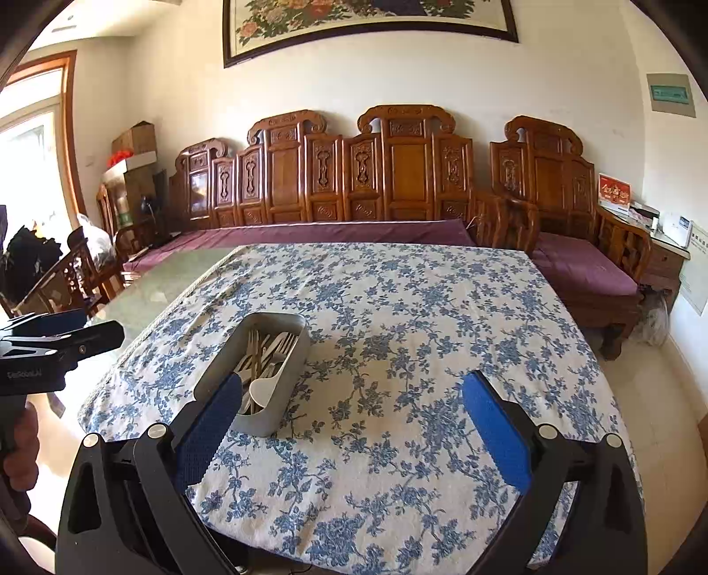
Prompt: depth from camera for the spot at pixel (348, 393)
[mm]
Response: 375

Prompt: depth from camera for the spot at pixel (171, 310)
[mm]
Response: 597

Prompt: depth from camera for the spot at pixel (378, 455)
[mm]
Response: 289

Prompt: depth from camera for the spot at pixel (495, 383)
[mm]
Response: 358

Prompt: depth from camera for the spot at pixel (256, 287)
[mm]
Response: 657

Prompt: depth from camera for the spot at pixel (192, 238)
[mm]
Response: 1540

